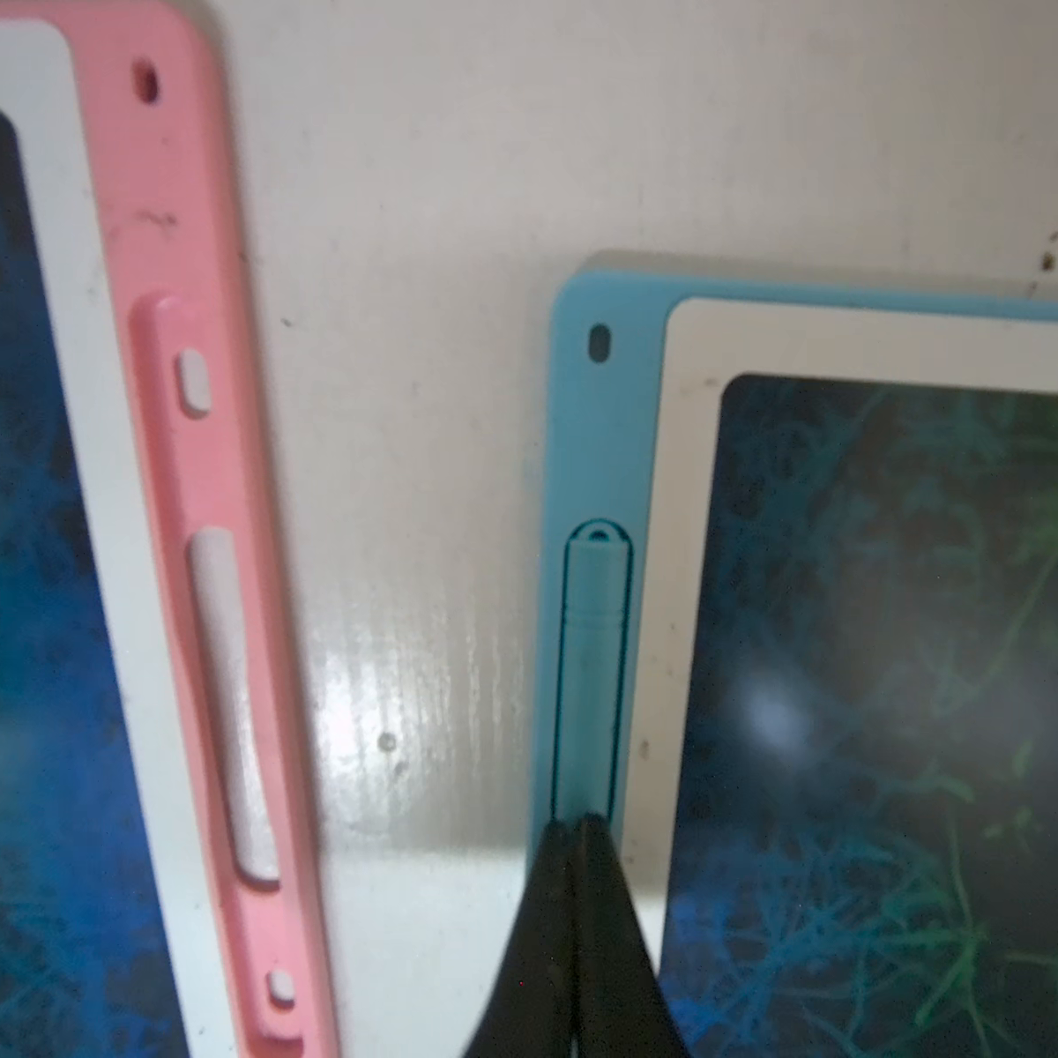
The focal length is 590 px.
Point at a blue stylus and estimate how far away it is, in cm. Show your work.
Pixel: (593, 641)
Opposite edges: (581, 814), (601, 519)
Apparent size = √((601 - 581)² + (814 - 519)²) = 296 px
Actual size ≈ 4.6 cm
Distance = focal length × actual size / apparent size = 590 × 4.6 / 296 = 9.2 cm
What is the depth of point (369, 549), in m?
0.091
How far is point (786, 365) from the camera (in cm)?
8.4
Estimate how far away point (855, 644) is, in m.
0.092
